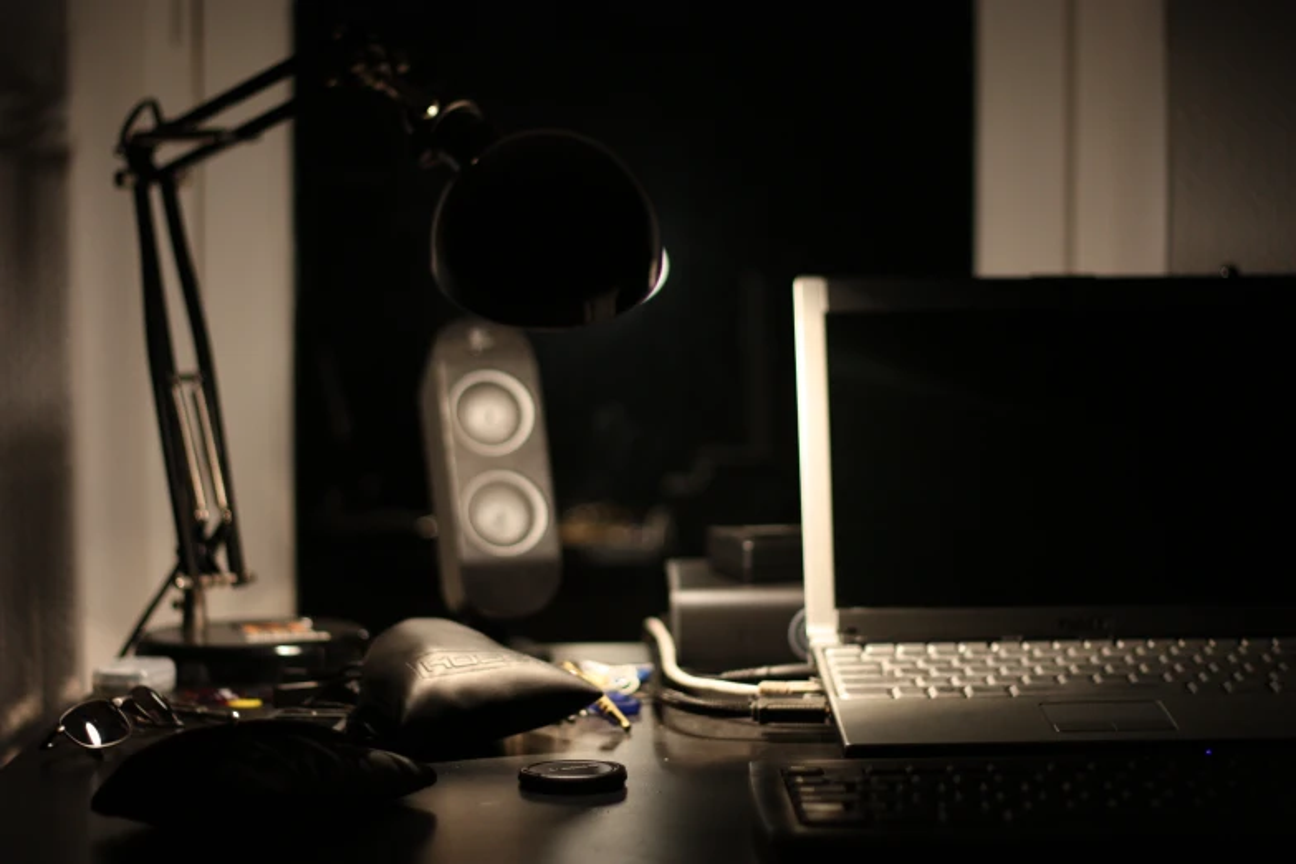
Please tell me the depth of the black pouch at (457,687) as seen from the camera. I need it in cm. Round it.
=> 127 cm.
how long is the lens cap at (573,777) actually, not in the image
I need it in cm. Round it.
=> 6 cm.
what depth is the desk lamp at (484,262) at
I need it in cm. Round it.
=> 134 cm.
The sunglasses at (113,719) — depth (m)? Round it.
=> 1.30 m.
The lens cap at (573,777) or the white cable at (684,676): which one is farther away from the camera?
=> The white cable.
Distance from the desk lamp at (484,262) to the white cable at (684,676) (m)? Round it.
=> 0.34 m.
